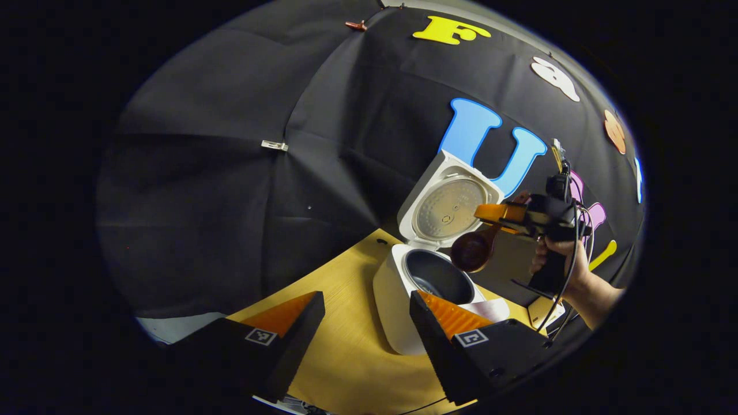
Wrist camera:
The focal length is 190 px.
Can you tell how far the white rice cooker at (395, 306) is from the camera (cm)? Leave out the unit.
30.1

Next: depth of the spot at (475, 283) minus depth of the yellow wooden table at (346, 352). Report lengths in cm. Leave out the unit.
42.4

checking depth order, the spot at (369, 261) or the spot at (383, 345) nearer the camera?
spot at (383, 345)

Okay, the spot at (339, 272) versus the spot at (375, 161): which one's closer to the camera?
spot at (339, 272)

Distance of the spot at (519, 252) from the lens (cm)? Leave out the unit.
50.7

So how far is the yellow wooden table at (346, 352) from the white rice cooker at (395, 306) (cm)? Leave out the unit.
14.0

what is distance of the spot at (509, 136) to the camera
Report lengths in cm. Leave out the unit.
38.9

